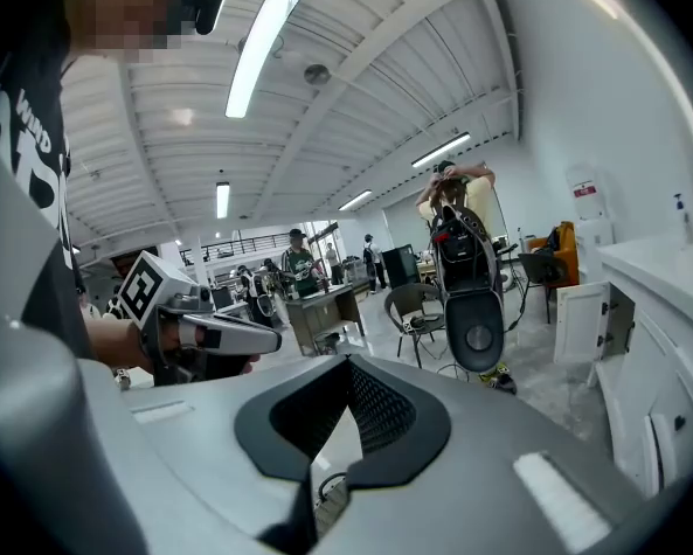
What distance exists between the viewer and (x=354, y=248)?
185.53 inches

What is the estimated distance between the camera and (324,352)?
203.0 centimetres

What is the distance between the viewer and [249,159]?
2.067 metres

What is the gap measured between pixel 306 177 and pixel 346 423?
371.5cm

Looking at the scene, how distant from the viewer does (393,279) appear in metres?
2.848

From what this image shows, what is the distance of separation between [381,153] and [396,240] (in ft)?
7.317

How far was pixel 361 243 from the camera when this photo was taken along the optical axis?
464.6 centimetres

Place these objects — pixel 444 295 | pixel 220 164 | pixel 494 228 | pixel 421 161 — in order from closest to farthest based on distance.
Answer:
pixel 444 295
pixel 220 164
pixel 421 161
pixel 494 228

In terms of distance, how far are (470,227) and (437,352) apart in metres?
1.226

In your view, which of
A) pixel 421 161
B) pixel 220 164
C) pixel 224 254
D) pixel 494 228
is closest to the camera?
pixel 220 164

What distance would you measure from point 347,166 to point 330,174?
0.400 metres

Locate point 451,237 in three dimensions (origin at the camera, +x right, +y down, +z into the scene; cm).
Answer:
(54.0, -20.1, 80.4)

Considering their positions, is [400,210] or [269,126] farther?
[400,210]

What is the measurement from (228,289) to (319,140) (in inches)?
144.47

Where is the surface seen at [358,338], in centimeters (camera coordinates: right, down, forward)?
(15.6, 82.6, 231.3)

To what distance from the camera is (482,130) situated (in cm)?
229.6

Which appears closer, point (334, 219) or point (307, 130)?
point (307, 130)

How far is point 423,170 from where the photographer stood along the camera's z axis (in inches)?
149.40

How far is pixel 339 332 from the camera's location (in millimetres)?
2648

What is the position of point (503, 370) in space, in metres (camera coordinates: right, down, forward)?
(0.992, 0.610, 0.820)

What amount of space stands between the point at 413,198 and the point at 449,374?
4.193 m

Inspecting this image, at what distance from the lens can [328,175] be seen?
129.81 inches

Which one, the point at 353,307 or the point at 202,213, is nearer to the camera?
the point at 353,307
